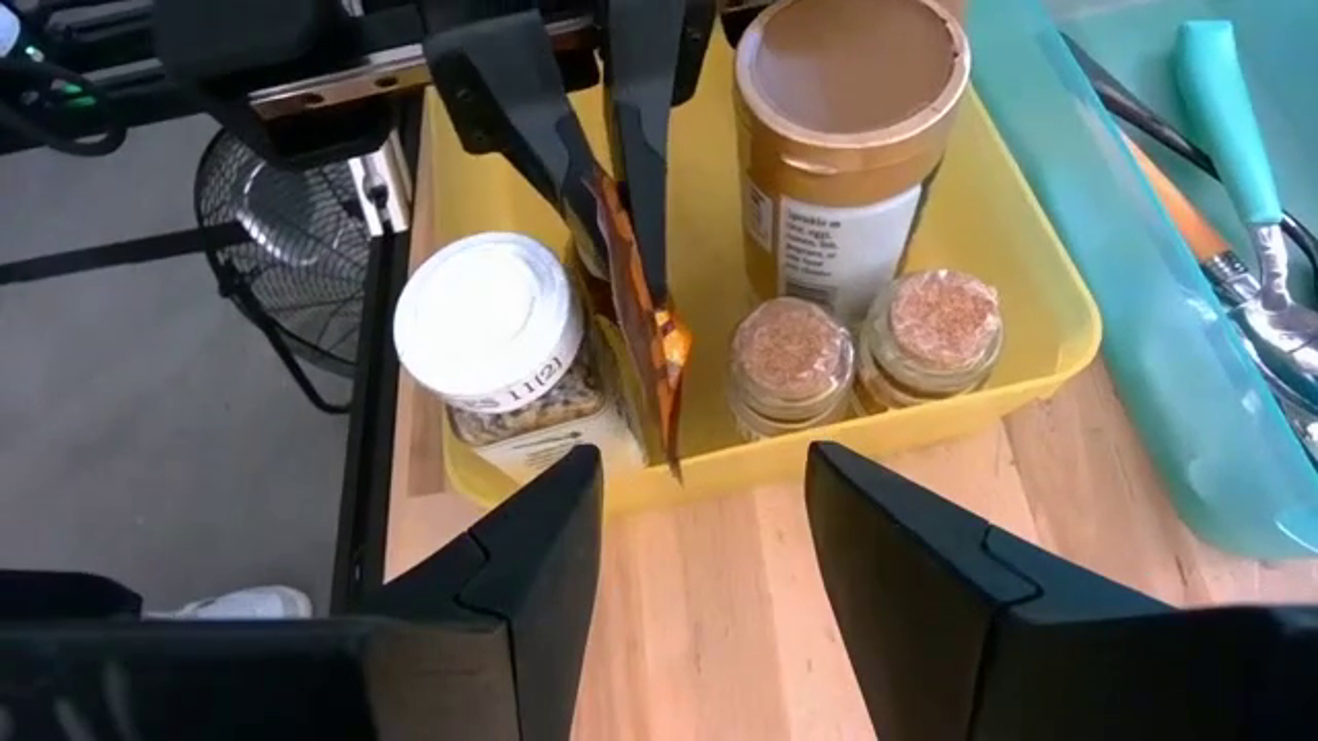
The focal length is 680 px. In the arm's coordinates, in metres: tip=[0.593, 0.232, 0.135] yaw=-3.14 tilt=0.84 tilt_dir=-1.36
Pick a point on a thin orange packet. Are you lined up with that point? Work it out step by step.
Thin orange packet: at (633, 309)
Going straight down, the gripper lands at: (774, 594)
Gap right in the picture ≈ -0.025 m
Gap up in the picture ≈ 0.058 m
Picture right, in the arm's axes = (cos(yaw), sin(yaw)) = (cos(-3.14), sin(-3.14)) = (-1.000, -0.002)
Picture up, in the arm's axes = (-sin(yaw), cos(yaw)) = (0.002, -1.000)
Move = gap right * picture right + gap up * picture up = -0.025 * (-1.000, -0.002) + 0.058 * (0.002, -1.000) = (0.025, -0.058) m
Goal = tip + move = (0.593, 0.232) + (0.025, -0.058) = (0.618, 0.174) m
Length of the move = sqrt(0.025^2 + (-0.058)^2) = 0.063 m
Lined up (within 0.02 m)? 0.063 >= 0.02, so no
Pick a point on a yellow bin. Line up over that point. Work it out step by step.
Yellow bin: at (1043, 318)
Going straight down, the gripper lands at: (774, 594)
Gap right in the picture ≈ 0.085 m
Gap up in the picture ≈ 0.066 m
Picture right, in the arm's axes = (cos(yaw), sin(yaw)) = (cos(-3.14), sin(-3.14)) = (-1.000, -0.002)
Picture up, in the arm's axes = (-sin(yaw), cos(yaw)) = (0.002, -1.000)
Move = gap right * picture right + gap up * picture up = 0.085 * (-1.000, -0.002) + 0.066 * (0.002, -1.000) = (-0.085, -0.066) m
Goal = tip + move = (0.593, 0.232) + (-0.085, -0.066) = (0.508, 0.166) m
Length of the move = sqrt((-0.085)^2 + (-0.066)^2) = 0.108 m
Lined up before moving (within 0.02 m)? 0.108 >= 0.02, so no
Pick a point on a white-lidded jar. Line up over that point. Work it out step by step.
White-lidded jar: at (484, 328)
Going straight down, the gripper lands at: (774, 594)
Gap right in the picture ≈ -0.056 m
Gap up in the picture ≈ 0.046 m
Picture right, in the arm's axes = (cos(yaw), sin(yaw)) = (cos(-3.14), sin(-3.14)) = (-1.000, -0.002)
Picture up, in the arm's axes = (-sin(yaw), cos(yaw)) = (0.002, -1.000)
Move = gap right * picture right + gap up * picture up = -0.056 * (-1.000, -0.002) + 0.046 * (0.002, -1.000) = (0.056, -0.046) m
Goal = tip + move = (0.593, 0.232) + (0.056, -0.046) = (0.649, 0.186) m
Length of the move = sqrt(0.056^2 + (-0.046)^2) = 0.072 m
Lined up before moving (within 0.02 m)? 0.072 >= 0.02, so no
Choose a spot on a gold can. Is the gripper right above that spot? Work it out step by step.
Gold can: at (849, 143)
Going straight down, the gripper lands at: (774, 594)
Gap right in the picture ≈ 0.032 m
Gap up in the picture ≈ 0.091 m
Picture right, in the arm's axes = (cos(yaw), sin(yaw)) = (cos(-3.14), sin(-3.14)) = (-1.000, -0.002)
Picture up, in the arm's axes = (-sin(yaw), cos(yaw)) = (0.002, -1.000)
Move = gap right * picture right + gap up * picture up = 0.032 * (-1.000, -0.002) + 0.091 * (0.002, -1.000) = (-0.032, -0.091) m
Goal = tip + move = (0.593, 0.232) + (-0.032, -0.091) = (0.561, 0.141) m
Length of the move = sqrt((-0.032)^2 + (-0.091)^2) = 0.096 m
Lined up (within 0.02 m)? 0.096 >= 0.02, so no
